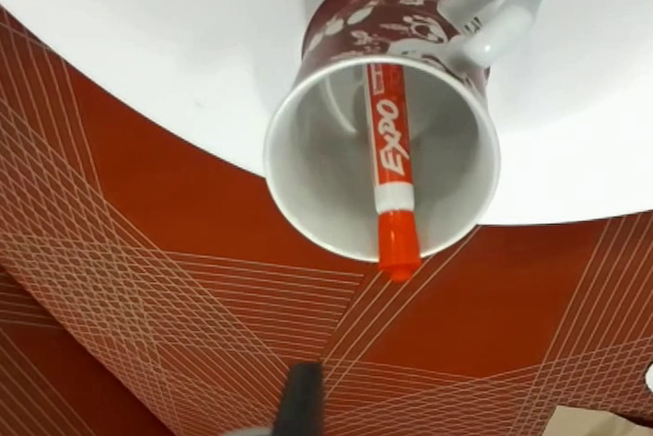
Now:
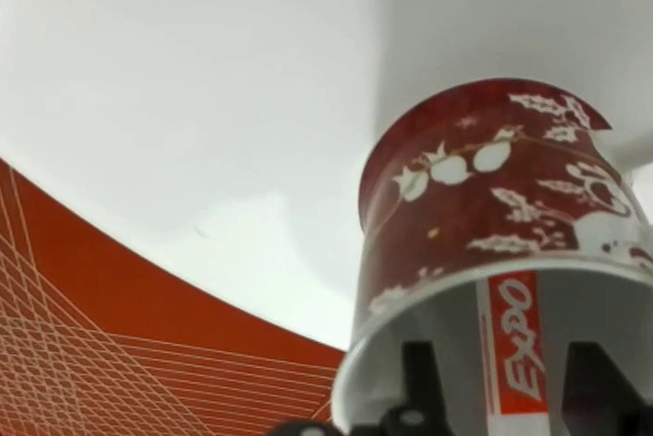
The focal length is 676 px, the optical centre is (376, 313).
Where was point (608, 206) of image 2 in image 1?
[423, 36]
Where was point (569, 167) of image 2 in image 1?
[405, 17]
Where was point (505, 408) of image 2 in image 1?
[382, 180]
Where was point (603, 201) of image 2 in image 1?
[420, 33]
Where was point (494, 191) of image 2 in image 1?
[352, 32]
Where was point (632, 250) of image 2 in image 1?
[425, 55]
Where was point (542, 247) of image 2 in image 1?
[365, 54]
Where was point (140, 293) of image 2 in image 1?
[188, 213]
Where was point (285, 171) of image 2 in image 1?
[251, 53]
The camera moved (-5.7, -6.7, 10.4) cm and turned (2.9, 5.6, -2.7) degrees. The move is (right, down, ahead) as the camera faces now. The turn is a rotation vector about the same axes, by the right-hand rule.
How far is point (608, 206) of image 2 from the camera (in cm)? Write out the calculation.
Match in image 1: (423, 36)
Lens distortion: small
With the camera's turn undone = (423, 36) rotated by (-2.9, -5.6, 2.7) degrees = (369, 77)
Disparity in x = 369 - 608 = -239 px
Pixels from centre = 369 - 376 = -7 px
Depth = (focal length * move right - pixels from centre * move ahead) / disparity = (676 * (-5.7) - (-7) * 10.4) / (-239) = (-3853.2 - (-72.8)) / (-239) = -3780.4 / (-239) = 15.8 cm
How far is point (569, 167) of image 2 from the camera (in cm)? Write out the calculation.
Match in image 1: (405, 17)
Lens distortion: small
With the camera's turn undone = (405, 17) rotated by (-2.9, -5.6, 2.7) degrees = (352, 57)
Disparity in x = 352 - 569 = -217 px
Pixels from centre = 352 - 376 = -24 px
Depth = (focal length * move right - pixels from centre * move ahead) / disparity = (676 * (-5.7) - (-24) * 10.4) / (-217) = (-3853.2 - (-249.6)) / (-217) = -3603.6 / (-217) = 16.6 cm
